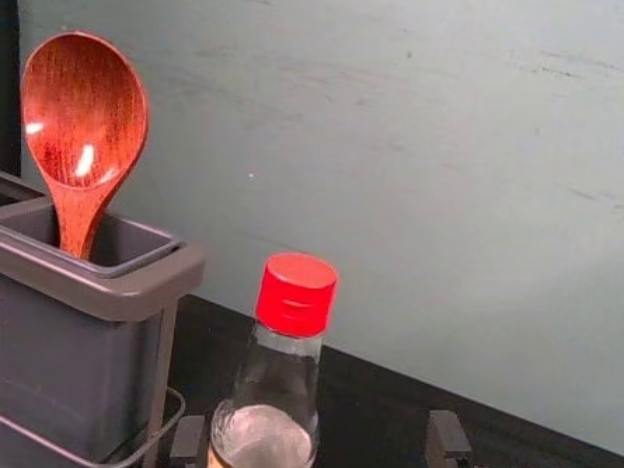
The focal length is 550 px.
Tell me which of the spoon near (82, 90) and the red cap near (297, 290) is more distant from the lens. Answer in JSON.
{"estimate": "spoon"}
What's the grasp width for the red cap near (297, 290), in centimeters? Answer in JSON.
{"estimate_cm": 2.8}
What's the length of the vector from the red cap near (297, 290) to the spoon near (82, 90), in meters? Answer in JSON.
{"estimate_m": 0.132}
